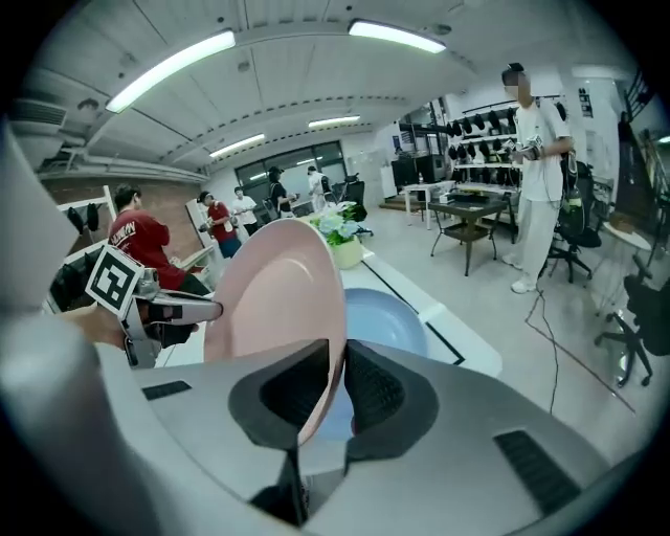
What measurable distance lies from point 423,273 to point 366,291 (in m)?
1.56

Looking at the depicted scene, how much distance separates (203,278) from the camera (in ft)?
6.88

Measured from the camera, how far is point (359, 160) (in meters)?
4.46

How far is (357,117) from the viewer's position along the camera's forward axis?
9.532 feet

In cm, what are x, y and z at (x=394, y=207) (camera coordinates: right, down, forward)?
(168.8, -160.1, 437.6)

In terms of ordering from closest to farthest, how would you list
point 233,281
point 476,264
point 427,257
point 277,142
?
point 233,281, point 476,264, point 427,257, point 277,142

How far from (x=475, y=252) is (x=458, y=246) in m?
0.27

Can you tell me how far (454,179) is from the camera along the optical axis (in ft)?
7.72

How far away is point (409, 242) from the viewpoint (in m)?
2.31

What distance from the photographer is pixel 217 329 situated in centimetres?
20.7

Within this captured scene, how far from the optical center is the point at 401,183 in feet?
8.59

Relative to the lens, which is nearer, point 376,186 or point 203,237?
point 203,237

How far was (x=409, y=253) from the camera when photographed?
2.02 m

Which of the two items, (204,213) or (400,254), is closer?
(400,254)

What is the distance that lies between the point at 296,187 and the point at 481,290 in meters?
5.24

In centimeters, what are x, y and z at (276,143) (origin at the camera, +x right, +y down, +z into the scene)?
(-181.3, -360.2, 400.9)

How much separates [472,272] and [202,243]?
522.9 cm
